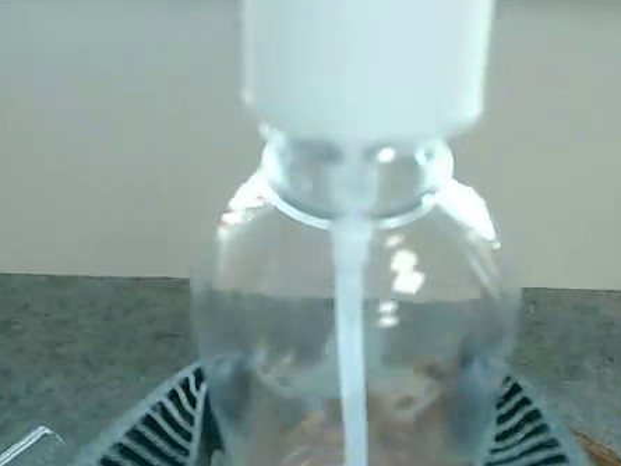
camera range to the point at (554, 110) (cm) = 40.9
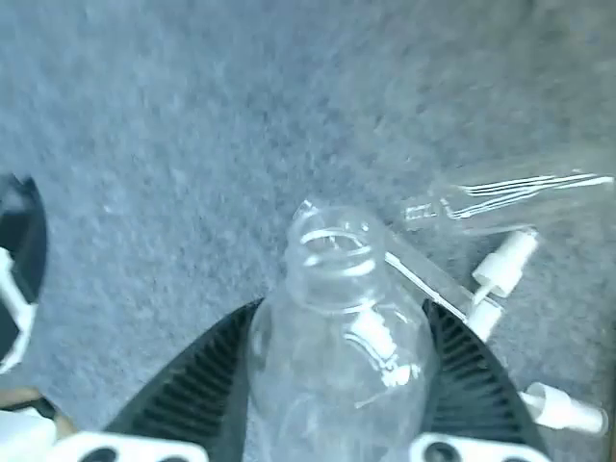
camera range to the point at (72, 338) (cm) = 27.6
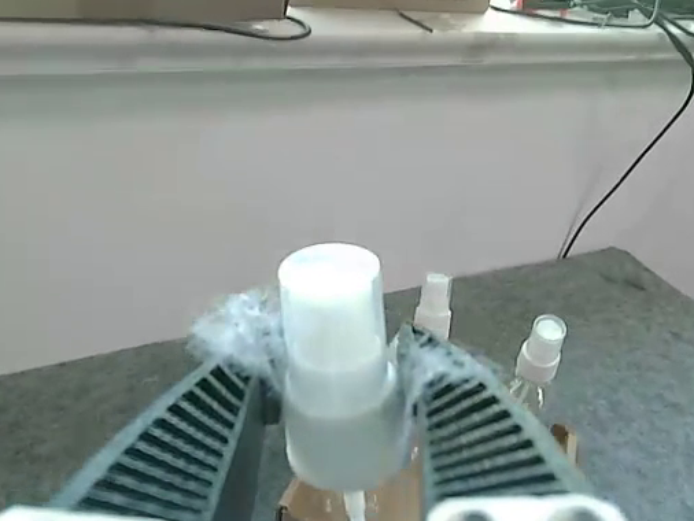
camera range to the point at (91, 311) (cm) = 46.6
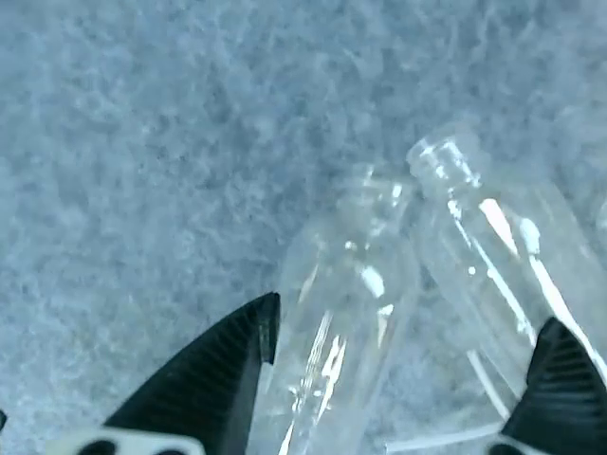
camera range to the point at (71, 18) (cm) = 12.6
